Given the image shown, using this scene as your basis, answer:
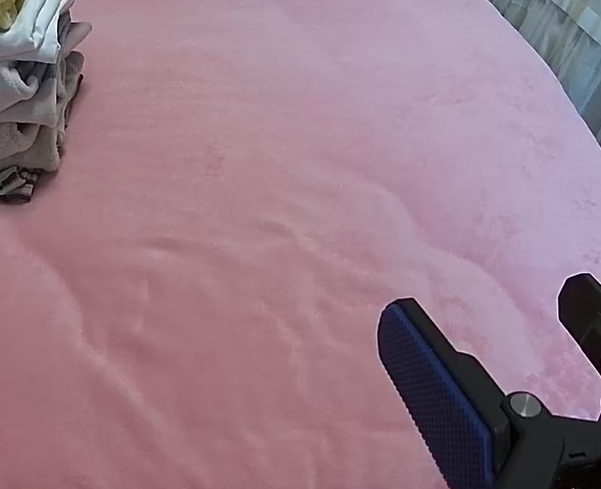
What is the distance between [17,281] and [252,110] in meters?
0.363

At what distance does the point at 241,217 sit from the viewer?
48.3 centimetres

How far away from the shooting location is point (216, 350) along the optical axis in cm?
39.2

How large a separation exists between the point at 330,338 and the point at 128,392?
182 millimetres

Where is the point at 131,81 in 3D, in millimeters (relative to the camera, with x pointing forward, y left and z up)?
(591, 230, 225)

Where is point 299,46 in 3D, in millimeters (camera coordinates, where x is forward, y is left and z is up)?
(714, -8, 317)

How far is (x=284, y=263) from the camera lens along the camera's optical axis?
0.459 meters

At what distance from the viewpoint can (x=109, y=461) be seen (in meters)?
0.316

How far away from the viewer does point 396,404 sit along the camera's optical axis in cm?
39.7

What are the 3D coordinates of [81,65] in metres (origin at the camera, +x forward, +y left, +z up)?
(0.543, 0.288, 0.238)

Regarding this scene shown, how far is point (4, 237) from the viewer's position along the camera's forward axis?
1.341ft

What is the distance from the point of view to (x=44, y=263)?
405 mm

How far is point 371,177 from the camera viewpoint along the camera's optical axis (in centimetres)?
55.7

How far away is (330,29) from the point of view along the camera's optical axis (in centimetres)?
76.7

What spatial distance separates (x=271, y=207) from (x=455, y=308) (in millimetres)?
226

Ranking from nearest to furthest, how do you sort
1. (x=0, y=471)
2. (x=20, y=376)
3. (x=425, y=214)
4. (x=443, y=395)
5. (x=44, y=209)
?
(x=443, y=395)
(x=0, y=471)
(x=20, y=376)
(x=44, y=209)
(x=425, y=214)

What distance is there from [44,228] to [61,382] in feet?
0.565

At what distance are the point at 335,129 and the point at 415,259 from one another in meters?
0.208

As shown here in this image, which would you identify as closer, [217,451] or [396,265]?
[217,451]

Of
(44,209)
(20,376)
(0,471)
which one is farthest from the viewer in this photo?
(44,209)

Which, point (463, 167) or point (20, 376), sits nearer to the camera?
point (20, 376)

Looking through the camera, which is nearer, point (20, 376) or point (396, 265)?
point (20, 376)

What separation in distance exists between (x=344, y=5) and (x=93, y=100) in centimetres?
54.8
